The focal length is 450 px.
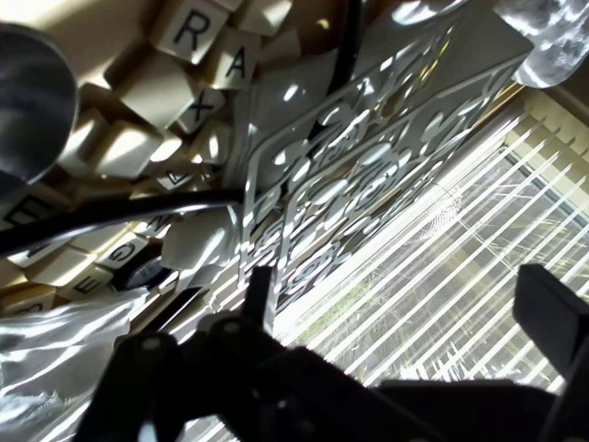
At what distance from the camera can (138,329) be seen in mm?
271

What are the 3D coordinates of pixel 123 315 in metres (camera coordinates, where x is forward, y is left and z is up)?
(0.217, 0.081, -0.045)

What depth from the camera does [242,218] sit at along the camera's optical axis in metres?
0.21

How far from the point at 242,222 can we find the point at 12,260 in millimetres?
93

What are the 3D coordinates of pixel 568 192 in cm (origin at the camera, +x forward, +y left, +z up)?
(53.4, -33.3, 3.5)

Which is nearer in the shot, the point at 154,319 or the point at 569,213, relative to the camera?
the point at 154,319

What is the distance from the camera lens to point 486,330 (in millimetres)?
479

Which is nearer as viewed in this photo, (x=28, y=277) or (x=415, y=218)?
(x=28, y=277)

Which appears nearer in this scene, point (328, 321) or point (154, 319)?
point (154, 319)

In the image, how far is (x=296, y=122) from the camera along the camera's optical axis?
6.98 inches

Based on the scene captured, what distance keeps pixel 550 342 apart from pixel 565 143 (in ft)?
1.67

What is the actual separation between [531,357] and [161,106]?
0.48m

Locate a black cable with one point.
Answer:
[70,223]

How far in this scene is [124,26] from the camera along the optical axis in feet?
0.39

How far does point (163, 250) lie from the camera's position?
200 mm

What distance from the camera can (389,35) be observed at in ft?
0.65

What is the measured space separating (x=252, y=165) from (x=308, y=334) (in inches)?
12.89

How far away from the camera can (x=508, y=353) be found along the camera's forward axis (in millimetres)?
470
